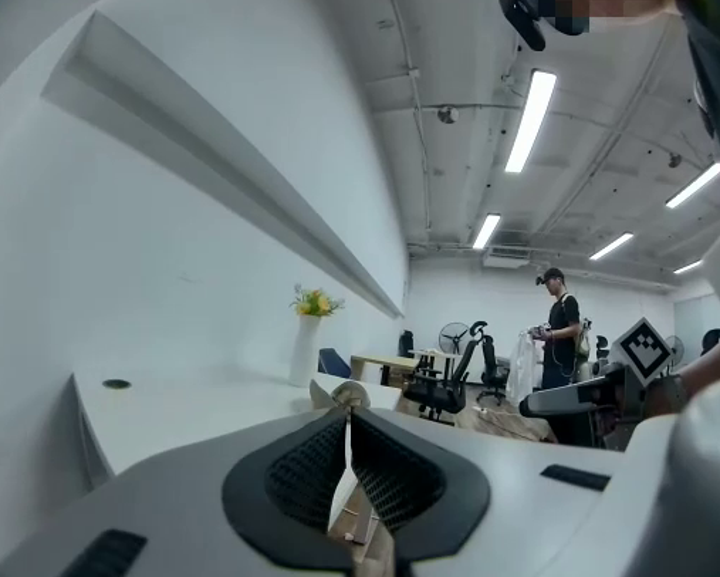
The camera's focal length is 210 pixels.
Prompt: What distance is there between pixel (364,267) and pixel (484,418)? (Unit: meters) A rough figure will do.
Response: 2.7 m

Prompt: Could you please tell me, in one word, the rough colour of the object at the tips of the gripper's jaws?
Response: Beige

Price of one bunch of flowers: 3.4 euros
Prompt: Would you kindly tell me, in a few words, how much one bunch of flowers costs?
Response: 3.4 euros

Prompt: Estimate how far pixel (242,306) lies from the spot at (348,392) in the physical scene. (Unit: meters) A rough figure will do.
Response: The distance is about 0.6 m.

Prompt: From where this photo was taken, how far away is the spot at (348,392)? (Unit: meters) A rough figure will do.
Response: Roughly 0.5 m from the viewpoint.

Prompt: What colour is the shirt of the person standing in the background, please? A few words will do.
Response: It is black.

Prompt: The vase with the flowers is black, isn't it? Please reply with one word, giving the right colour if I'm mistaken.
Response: White

